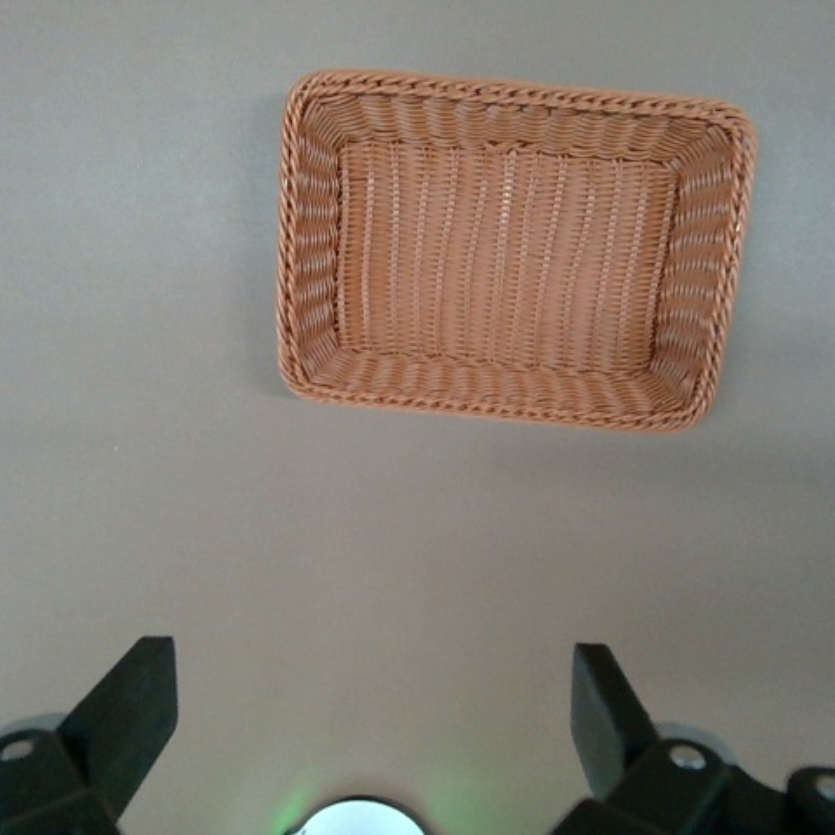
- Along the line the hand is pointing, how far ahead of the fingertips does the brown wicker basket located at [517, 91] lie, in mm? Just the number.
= 341
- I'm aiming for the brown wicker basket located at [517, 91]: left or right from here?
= right
